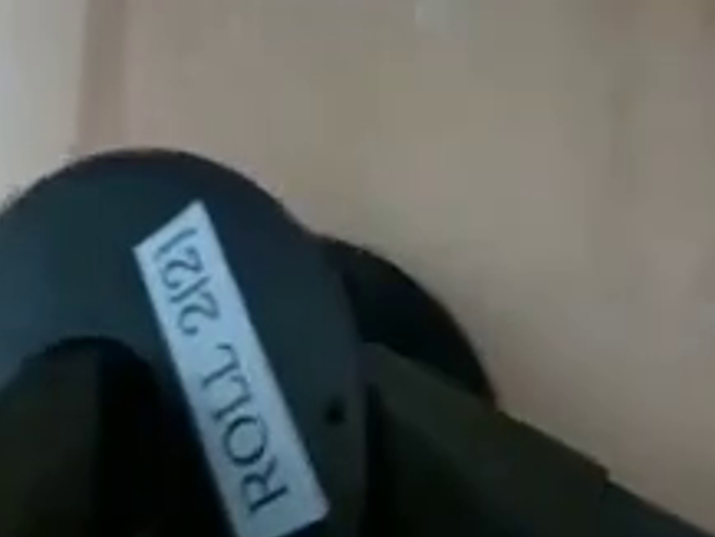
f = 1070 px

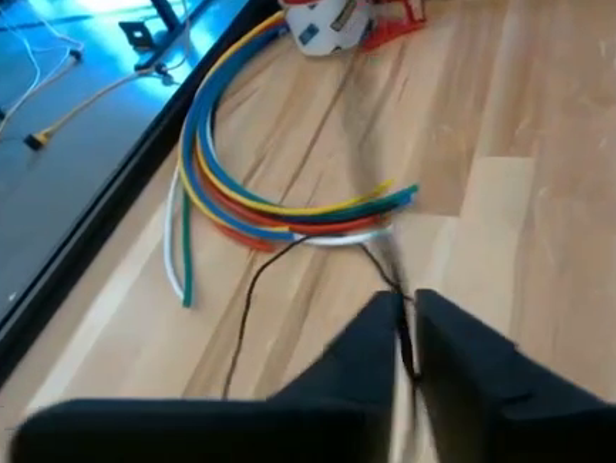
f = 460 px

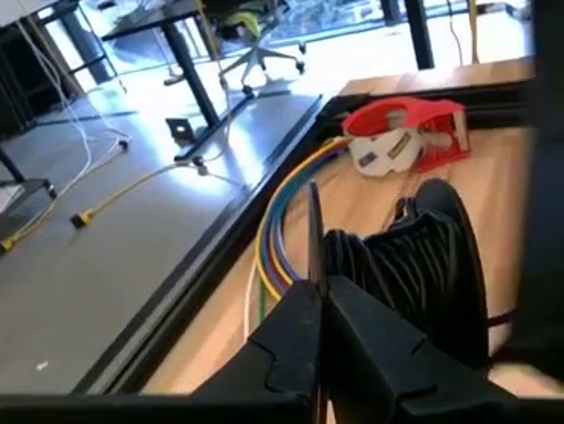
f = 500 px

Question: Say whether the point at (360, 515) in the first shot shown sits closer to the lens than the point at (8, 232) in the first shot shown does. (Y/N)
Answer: Y.

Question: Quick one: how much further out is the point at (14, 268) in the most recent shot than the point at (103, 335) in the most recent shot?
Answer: Approximately 722 millimetres.

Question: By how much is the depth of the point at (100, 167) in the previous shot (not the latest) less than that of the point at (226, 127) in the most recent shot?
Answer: 992 millimetres.

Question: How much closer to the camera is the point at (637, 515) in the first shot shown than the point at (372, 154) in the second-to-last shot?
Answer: 266 millimetres.

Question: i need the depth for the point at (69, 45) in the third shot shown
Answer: Approximately 4460 millimetres.

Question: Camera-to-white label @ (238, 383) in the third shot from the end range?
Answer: Approximately 100 millimetres.

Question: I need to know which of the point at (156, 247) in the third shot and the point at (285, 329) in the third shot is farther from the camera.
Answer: The point at (156, 247) in the third shot.

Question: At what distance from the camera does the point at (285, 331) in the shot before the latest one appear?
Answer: Approximately 272 millimetres.

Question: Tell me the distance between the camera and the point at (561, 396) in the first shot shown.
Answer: Approximately 125 millimetres.

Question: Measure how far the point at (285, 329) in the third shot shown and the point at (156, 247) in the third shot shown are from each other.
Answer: Approximately 2292 millimetres.

